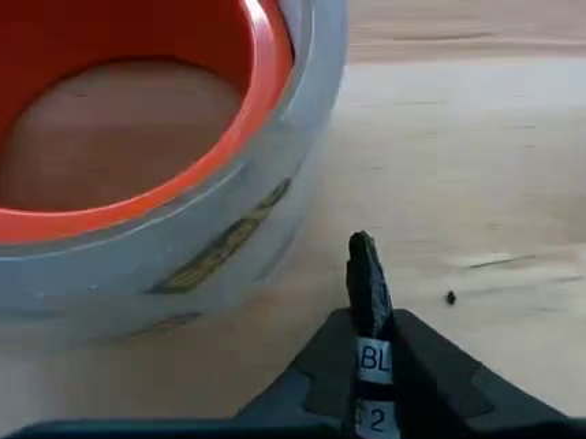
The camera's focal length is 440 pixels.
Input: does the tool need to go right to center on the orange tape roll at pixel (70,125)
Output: nope
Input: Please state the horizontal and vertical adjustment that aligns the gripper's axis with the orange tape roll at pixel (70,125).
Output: left: 7.8 cm; up: 4.7 cm
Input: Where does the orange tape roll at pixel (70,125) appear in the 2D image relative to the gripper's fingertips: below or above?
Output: above
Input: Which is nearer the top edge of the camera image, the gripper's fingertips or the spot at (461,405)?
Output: the gripper's fingertips
